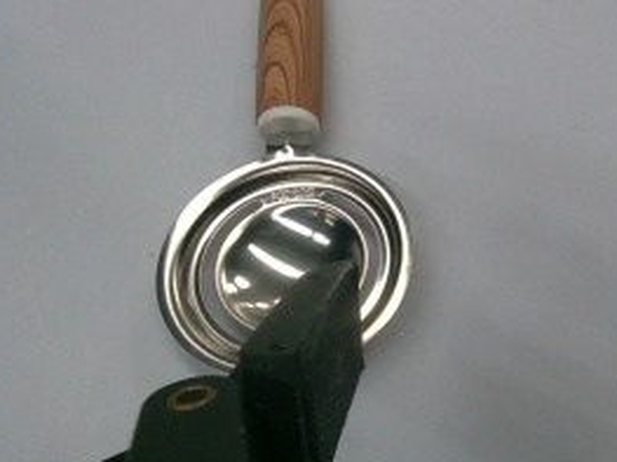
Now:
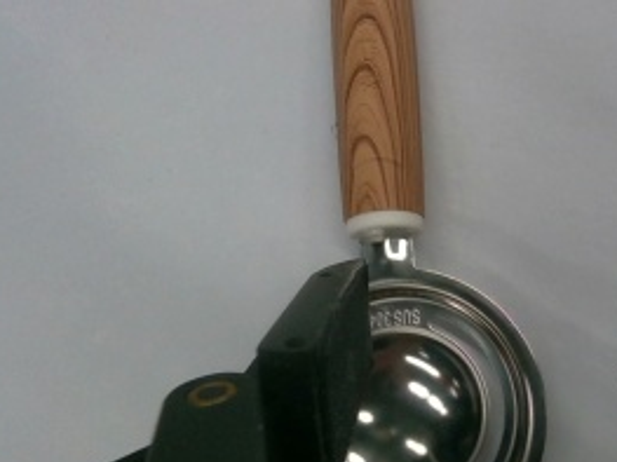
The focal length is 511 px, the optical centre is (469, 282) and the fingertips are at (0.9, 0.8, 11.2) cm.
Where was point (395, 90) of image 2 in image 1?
[302, 38]
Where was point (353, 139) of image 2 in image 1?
[266, 66]
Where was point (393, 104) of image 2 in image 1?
[300, 44]
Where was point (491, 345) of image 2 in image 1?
[375, 218]
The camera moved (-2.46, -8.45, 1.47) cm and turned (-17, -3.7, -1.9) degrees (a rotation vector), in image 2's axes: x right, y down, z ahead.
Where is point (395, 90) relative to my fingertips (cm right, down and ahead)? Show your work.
Match in image 1: (302, 38)
Lens distortion: small
With the camera's turn undone = (302, 38) rotated by (17, 3.7, 1.9) degrees = (318, -185)
Shift in y = -185 - 90 = -275 px
Pixels from centre = -185 - 282 = -467 px
Depth = (focal length × move down - pixels from centre × move ahead) / shift = (511 × (-8.45) - (-467) × 1.47) / (-275) = (-4317.95 - (-686.49)) / (-275) = -3631.46 / (-275) = 13.2 cm
Right of the camera = (x - centre x) × depth / focal length = (395 - 469) × 13.2 / 511 = -1.9 cm
Down from the camera = (y - centre y) × depth / focal length = (90 - 282) × 13.2 / 511 = -5.0 cm
From the fingertips = (right, down, depth) - fingertips = (-1.9, -5.0, 13.2) - (0.9, 0.8, 11.2) = (-2.8, -5.8, 2.0) cm
Is that point where the fingertips would close? no
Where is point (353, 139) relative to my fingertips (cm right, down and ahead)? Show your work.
Match in image 1: (266, 66)
Lens distortion: small
With the camera's turn undone = (266, 66) rotated by (17, 3.7, 1.9) degrees = (279, -144)
Shift in y = -144 - 139 = -283 px
Pixels from centre = -144 - 282 = -426 px
Depth = (focal length × move down - pixels from centre × move ahead) / shift = (511 × (-8.45) - (-426) × 1.47) / (-283) = (-4317.95 - (-626.22)) / (-283) = -3691.73 / (-283) = 13.0 cm
Right of the camera = (x - centre x) × depth / focal length = (353 - 469) × 13.0 / 511 = -3.0 cm
Down from the camera = (y - centre y) × depth / focal length = (139 - 282) × 13.0 / 511 = -3.6 cm
From the fingertips = (right, down, depth) - fingertips = (-3.0, -3.6, 13.0) - (0.9, 0.8, 11.2) = (-3.9, -4.4, 1.8) cm
Is that point where the fingertips would close? no
